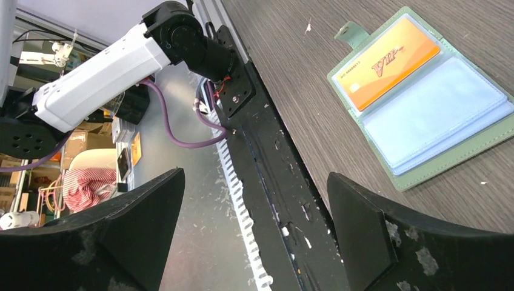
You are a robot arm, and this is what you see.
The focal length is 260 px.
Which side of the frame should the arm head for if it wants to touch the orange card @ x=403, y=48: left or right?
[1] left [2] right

2

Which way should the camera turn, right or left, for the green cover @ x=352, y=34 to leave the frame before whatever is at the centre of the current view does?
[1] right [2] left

2

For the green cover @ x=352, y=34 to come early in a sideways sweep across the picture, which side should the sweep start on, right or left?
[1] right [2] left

1

